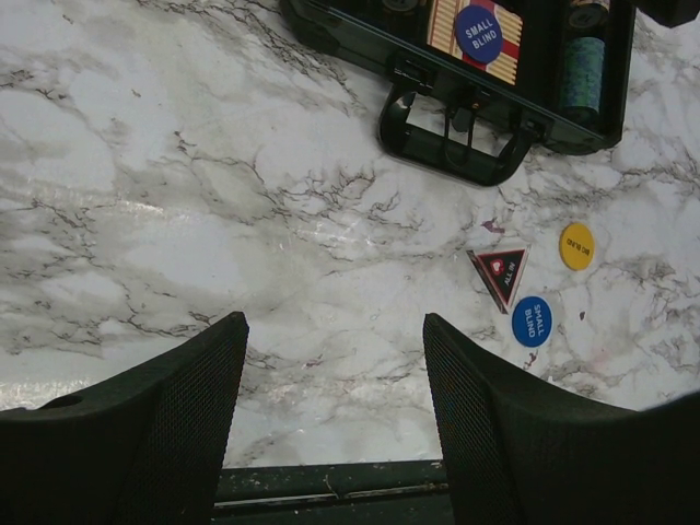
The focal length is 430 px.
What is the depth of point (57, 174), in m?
0.255
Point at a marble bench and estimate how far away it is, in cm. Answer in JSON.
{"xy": [165, 164], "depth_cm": 28.0}
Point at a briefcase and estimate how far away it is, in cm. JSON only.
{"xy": [340, 45], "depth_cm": 30.8}
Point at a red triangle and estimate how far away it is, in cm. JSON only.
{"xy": [500, 275], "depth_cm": 38.7}
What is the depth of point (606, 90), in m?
0.403
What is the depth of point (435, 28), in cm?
33.4
